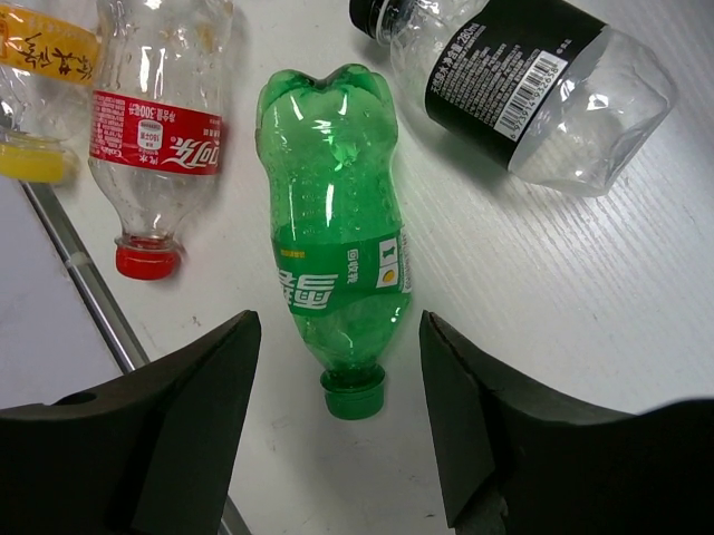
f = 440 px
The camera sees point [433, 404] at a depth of 12.8 cm.
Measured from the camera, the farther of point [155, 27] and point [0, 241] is point [0, 241].
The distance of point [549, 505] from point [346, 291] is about 13.0 cm.
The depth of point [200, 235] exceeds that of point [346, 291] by 7.4 cm.
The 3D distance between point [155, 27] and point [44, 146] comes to 11.5 cm.
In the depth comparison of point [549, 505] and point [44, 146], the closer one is point [549, 505].
